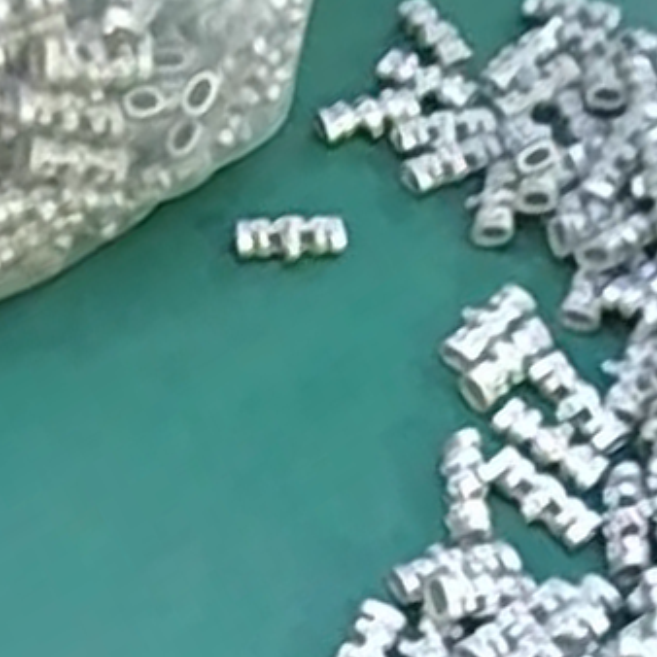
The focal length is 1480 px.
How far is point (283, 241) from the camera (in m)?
0.40
